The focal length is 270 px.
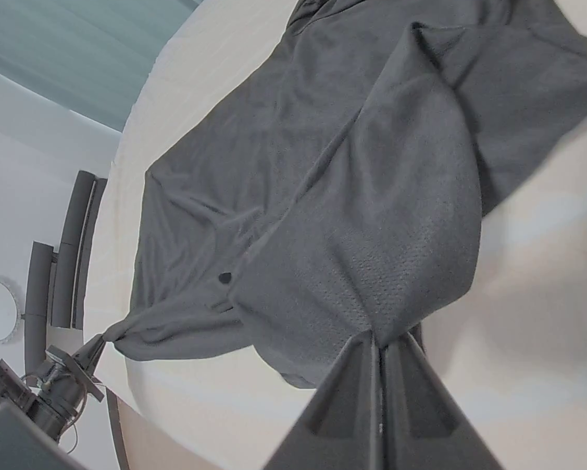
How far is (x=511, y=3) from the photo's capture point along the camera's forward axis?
93 millimetres

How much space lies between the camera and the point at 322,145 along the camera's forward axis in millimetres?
190

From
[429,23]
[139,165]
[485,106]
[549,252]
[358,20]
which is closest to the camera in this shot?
[549,252]

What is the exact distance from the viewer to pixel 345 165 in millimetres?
156

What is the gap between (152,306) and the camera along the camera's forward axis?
31.4 cm

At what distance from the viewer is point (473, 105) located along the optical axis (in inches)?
4.39

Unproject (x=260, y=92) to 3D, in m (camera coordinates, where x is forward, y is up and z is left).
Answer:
(0.272, 0.150, 0.042)

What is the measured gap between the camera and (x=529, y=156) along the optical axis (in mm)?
90

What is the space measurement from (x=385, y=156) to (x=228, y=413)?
0.239 meters

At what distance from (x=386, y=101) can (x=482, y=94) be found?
0.055 meters

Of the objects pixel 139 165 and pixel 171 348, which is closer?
pixel 171 348

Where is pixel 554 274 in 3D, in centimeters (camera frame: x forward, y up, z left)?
(8.0, -2.2, -10.8)

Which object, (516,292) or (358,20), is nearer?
(516,292)

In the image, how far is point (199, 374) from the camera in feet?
0.855

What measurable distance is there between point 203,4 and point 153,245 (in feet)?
3.675

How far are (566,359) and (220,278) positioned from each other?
9.32 inches

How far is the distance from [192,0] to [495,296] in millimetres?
1873

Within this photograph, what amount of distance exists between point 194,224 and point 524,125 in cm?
31.6

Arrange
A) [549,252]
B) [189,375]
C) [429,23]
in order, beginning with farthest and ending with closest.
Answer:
[189,375] → [429,23] → [549,252]

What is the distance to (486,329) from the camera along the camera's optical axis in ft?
0.326

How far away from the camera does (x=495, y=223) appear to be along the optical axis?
10.3 centimetres

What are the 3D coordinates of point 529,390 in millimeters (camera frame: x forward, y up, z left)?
(80, -74, -94)
